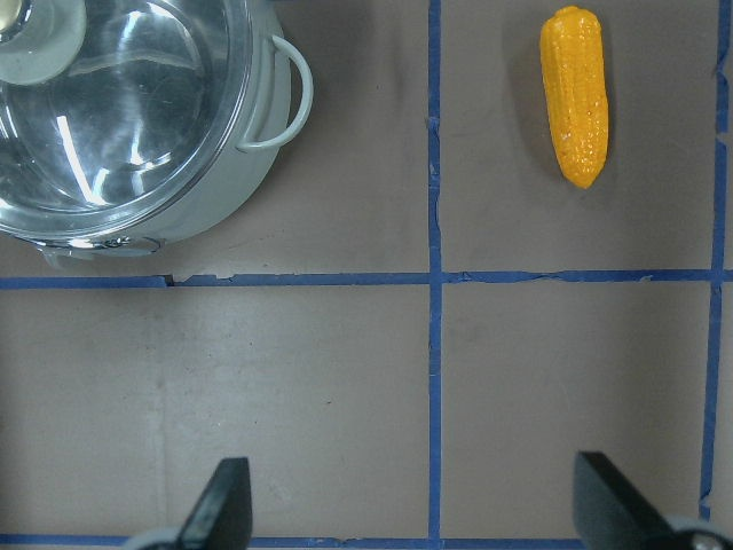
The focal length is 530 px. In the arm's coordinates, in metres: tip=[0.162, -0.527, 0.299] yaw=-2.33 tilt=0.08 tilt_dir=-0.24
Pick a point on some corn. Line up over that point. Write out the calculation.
Corn: at (570, 46)
Where the gripper would land: (399, 334)
Gap right in the picture ≈ 0.133 m
Gap up in the picture ≈ 0.224 m
Picture right, in the arm's axes = (cos(yaw), sin(yaw)) = (cos(-2.33), sin(-2.33)) = (-0.688, -0.725)
Picture up, in the arm's axes = (-sin(yaw), cos(yaw)) = (0.725, -0.688)
Move = gap right * picture right + gap up * picture up = 0.133 * (-0.688, -0.725) + 0.224 * (0.725, -0.688) = (0.071, -0.251) m
New position = tip + move = (0.162, -0.527) + (0.071, -0.251) = (0.233, -0.778) m
Length of the move = sqrt(0.071^2 + (-0.251)^2) = 0.261 m
Lined up to begin with (within 0.02 m)? 0.261 >= 0.02, so no
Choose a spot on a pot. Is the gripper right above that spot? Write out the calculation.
Pot: at (146, 108)
Where the gripper would land: (399, 334)
Gap right in the picture ≈ -0.186 m
Gap up in the picture ≈ 0.180 m
Picture right, in the arm's axes = (cos(yaw), sin(yaw)) = (cos(-2.33), sin(-2.33)) = (-0.688, -0.725)
Picture up, in the arm's axes = (-sin(yaw), cos(yaw)) = (0.725, -0.688)
Move = gap right * picture right + gap up * picture up = -0.186 * (-0.688, -0.725) + 0.180 * (0.725, -0.688) = (0.258, 0.011) m
New position = tip + move = (0.162, -0.527) + (0.258, 0.011) = (0.420, -0.516) m
Length of the move = sqrt(0.258^2 + 0.011^2) = 0.258 m
Lined up (within 0.02 m)? 0.258 >= 0.02, so no
